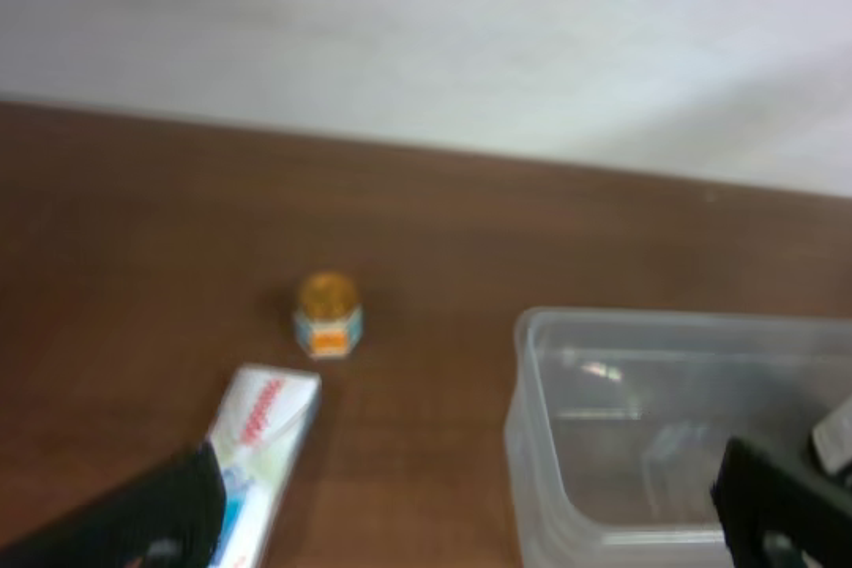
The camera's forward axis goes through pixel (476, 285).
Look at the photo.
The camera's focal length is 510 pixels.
> In cm, how far is the small jar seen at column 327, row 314 from the fingertips along x, y and z, given camera axes x right, y down, z forward? Positive values mean it lies in that axis's positive direction from the fingertips.
(-9.8, -1.4, 24.6)
